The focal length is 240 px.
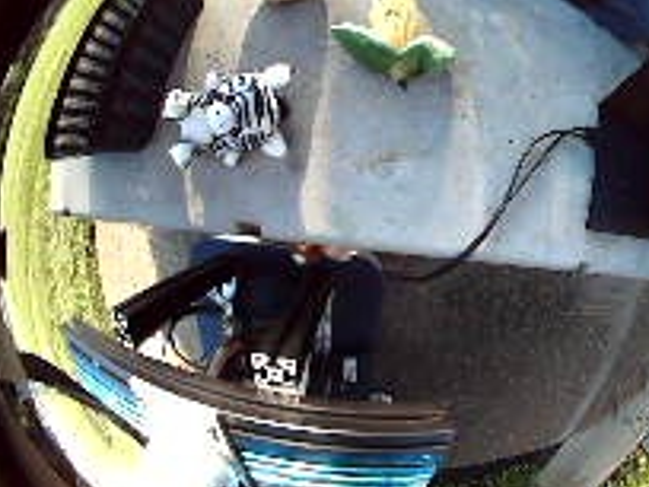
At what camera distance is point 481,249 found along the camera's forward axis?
0.313 m

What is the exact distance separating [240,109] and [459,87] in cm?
29.3

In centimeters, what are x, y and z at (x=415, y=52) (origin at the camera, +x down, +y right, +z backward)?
(-23.4, 9.1, -22.8)

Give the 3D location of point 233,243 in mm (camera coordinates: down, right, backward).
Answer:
(0, -215, -577)

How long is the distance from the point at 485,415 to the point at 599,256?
1125 millimetres

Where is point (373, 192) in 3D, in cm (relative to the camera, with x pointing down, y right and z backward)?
(-7.1, 6.6, -32.6)

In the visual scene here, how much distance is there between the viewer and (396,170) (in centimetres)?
31.3

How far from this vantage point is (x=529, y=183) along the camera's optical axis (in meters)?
0.273

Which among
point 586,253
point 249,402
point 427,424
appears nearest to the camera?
point 427,424

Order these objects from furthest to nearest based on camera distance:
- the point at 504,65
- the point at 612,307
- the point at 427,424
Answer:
1. the point at 612,307
2. the point at 504,65
3. the point at 427,424

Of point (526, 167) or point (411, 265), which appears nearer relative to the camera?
point (526, 167)

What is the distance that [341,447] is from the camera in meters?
0.189

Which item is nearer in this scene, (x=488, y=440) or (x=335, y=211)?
(x=335, y=211)

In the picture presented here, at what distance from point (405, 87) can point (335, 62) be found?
0.379ft

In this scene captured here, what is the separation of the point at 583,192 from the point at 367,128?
394mm

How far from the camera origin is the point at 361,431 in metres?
0.184

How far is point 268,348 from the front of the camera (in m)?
0.244

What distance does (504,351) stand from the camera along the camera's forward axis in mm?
808

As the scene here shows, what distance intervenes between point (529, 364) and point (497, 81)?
4.088 ft

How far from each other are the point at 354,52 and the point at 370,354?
61.4 centimetres

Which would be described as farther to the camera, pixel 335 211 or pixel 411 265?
pixel 411 265

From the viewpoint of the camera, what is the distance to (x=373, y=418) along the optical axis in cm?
19.8

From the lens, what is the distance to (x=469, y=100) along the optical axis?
268mm
